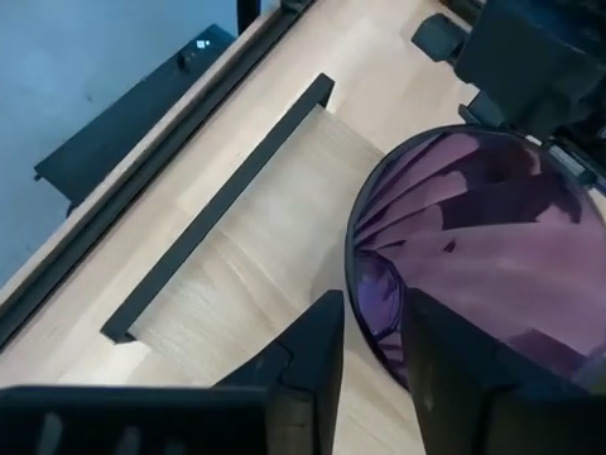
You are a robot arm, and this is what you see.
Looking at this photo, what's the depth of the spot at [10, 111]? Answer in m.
Depth: 1.252 m.

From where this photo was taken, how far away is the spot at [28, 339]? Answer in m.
Close to 0.369 m.

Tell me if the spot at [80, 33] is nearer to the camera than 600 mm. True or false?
false

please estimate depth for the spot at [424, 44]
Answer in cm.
About 24.2 cm.

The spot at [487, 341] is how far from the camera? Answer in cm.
Its depth is about 6.9 cm.

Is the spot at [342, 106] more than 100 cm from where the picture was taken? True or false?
false

